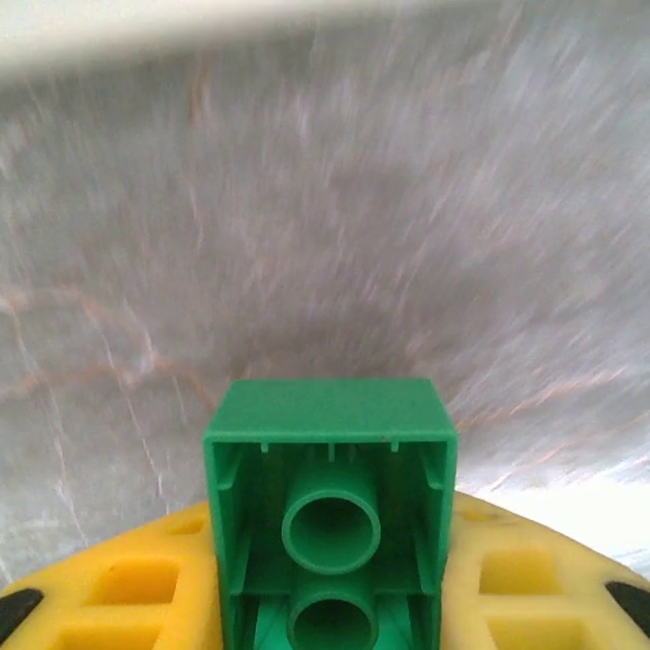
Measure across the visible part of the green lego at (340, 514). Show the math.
Actual size ≈ 3.0 cm
Edge pixels: (211, 514), (450, 514)
Size in the image = 450 − 211 = 239 px
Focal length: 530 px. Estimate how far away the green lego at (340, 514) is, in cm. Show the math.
Distance = focal length × actual size / size in the image = 530 × 3.0 / 239 = 6.7 cm
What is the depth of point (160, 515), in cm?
12.1
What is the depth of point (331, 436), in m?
0.064
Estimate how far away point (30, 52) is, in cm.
10.3
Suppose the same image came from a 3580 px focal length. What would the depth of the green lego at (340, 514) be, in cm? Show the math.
Distance = focal length × actual size / size in the image = 3580 × 3.0 / 239 = 44.9 cm
